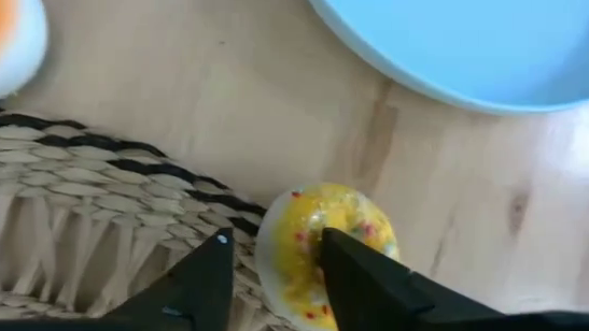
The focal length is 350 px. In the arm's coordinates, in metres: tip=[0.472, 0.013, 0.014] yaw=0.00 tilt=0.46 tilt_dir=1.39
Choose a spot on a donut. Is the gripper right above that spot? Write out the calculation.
Donut: pixel (294, 254)
Going straight down, the gripper lands at: (283, 247)
Error right in the picture ≈ 0.002 m
Error up in the picture ≈ -0.001 m
Picture right, in the arm's axes = (cos(yaw), sin(yaw)) = (cos(0.00), sin(0.00)) = (1.000, 0.000)
Picture up, in the arm's axes = (-sin(yaw), cos(yaw)) = (0.000, 1.000)
Move = error right × picture right + error up × picture up = 0.002 × (1.000, 0.000) + (-0.001) × (0.000, 1.000) = (0.002, -0.001) m
Goal = tip + move = (0.472, 0.013) + (0.002, -0.001) = (0.474, 0.012) m
Length of the move = √(0.002² + (-0.001)²) = 0.002 m
Lined up (within 0.02 m)? 0.002 < 0.02, so yes
